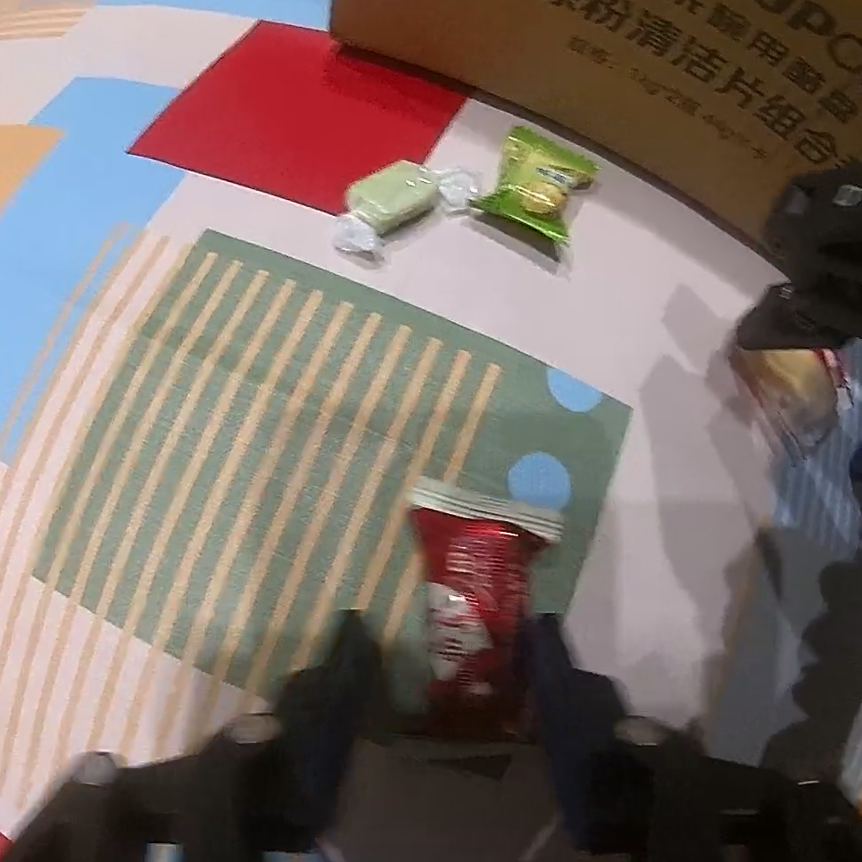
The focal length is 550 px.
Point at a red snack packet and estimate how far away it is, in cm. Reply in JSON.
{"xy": [478, 542], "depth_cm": 12.1}
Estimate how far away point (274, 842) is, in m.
0.064
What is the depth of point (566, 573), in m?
0.138
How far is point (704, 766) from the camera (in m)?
0.067
